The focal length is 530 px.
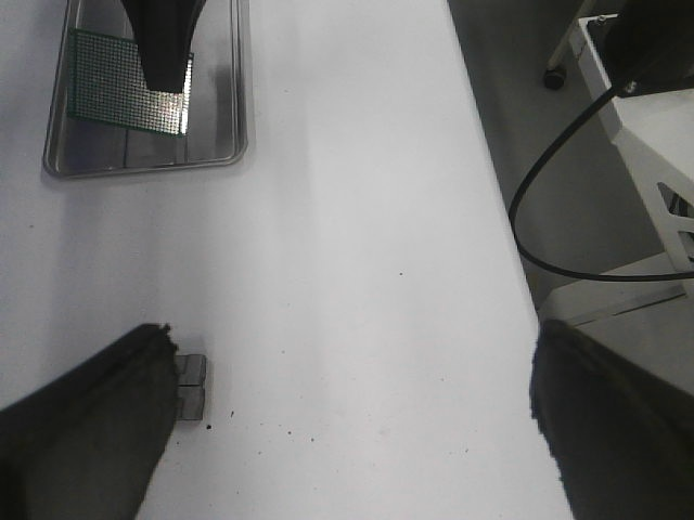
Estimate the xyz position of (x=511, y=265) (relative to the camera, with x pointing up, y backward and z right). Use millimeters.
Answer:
(-20, -356, 109)

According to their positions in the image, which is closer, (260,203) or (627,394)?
(627,394)

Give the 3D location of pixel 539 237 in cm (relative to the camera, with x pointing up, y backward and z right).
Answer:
(-0.4, -111.8, 40.1)

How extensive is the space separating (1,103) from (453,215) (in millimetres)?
356

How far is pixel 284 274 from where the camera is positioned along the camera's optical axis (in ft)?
1.166

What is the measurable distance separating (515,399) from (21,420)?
30.0cm

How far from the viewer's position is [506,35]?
1.347 m

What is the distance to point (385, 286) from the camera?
351 millimetres

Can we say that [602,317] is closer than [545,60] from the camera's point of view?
Yes

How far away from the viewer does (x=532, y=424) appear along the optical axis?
0.315 m

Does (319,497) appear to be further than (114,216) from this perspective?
No

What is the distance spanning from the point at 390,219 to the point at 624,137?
18.7 cm

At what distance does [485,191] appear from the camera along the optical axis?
0.380 m

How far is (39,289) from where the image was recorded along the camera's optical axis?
1.154 feet

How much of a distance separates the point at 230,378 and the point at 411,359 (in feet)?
0.368

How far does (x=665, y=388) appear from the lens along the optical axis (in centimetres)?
7.8

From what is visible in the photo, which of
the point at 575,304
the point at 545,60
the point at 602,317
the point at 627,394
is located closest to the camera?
the point at 627,394

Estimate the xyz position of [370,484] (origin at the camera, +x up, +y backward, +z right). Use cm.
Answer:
(-14.0, -30.1, 1.3)

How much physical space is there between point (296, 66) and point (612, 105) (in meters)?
0.246

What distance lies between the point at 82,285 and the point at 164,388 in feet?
0.971

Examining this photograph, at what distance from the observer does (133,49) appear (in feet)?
1.183

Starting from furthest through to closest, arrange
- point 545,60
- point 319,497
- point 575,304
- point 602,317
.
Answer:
point 545,60
point 575,304
point 602,317
point 319,497

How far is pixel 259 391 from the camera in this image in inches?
12.72
